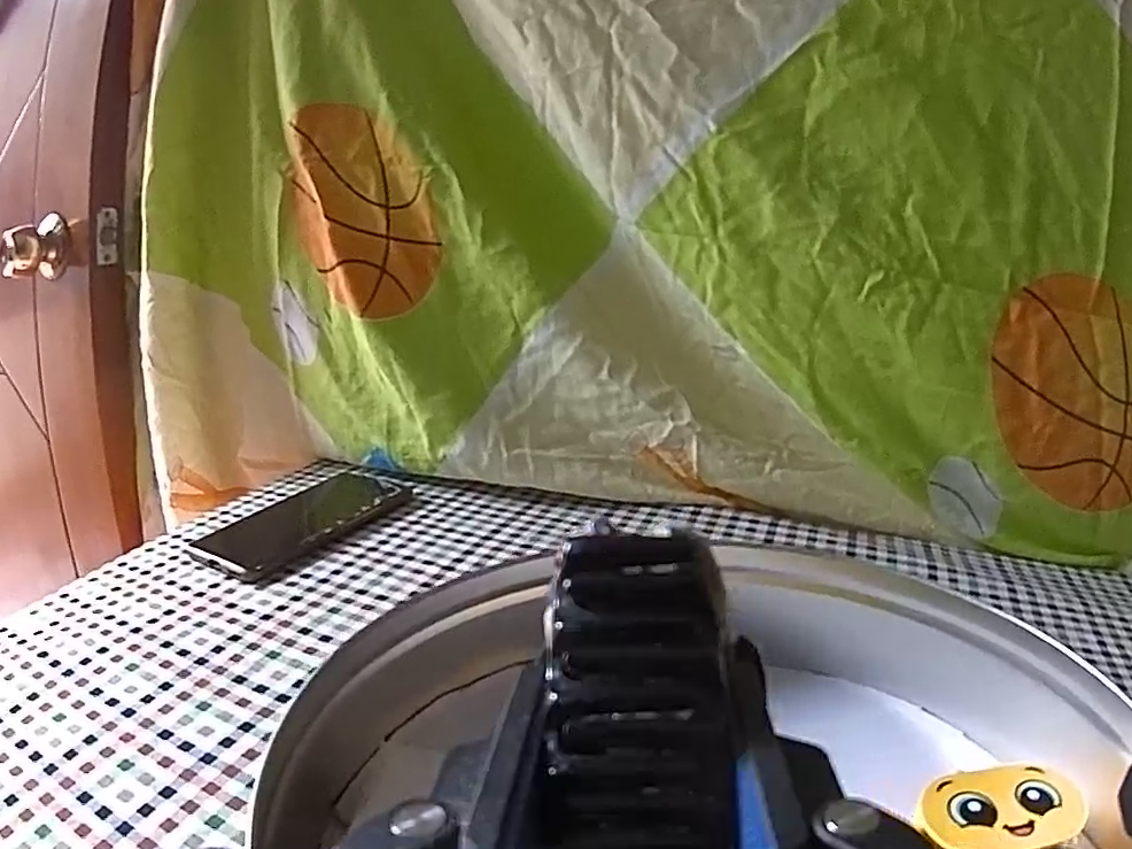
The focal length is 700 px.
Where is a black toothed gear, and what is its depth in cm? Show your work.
Pixel: (638, 799)
Opposite edges: (544, 758), (733, 758)
Size in pixels = 733 − 544 = 189 px
True size ≈ 2.7 cm
Depth = focal length × true size ÷ size in pixels = 700 × 2.7 ÷ 189 = 10.0 cm
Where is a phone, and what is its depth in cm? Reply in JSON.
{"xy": [262, 545], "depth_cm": 39.0}
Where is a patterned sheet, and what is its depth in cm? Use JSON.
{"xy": [83, 788], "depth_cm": 19.2}
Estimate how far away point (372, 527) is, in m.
0.442
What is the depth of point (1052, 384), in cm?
39.3
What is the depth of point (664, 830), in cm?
9.3
